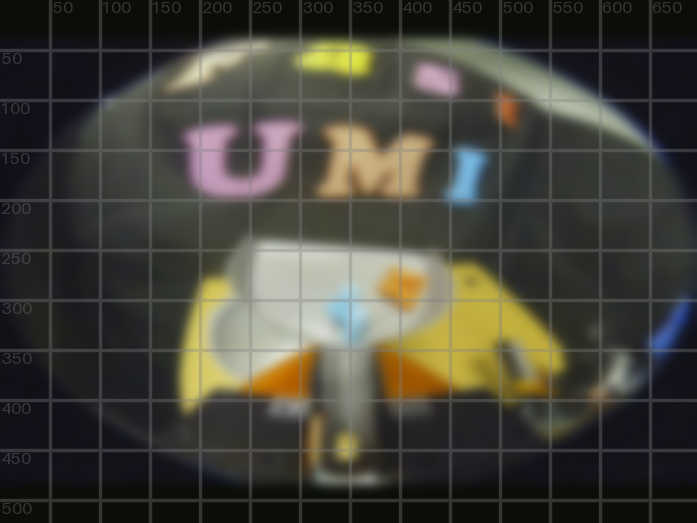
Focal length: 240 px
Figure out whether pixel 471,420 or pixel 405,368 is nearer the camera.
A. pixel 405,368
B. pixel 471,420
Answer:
B.
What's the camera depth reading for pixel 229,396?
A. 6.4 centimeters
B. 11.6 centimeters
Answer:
A.
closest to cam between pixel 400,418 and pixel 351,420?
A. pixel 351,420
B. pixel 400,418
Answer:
B.
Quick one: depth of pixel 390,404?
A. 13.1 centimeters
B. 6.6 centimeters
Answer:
B.
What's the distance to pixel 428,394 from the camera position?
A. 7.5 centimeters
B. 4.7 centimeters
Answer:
A.
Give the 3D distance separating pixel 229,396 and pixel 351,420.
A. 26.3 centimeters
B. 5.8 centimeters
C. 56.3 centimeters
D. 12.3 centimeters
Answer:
B.
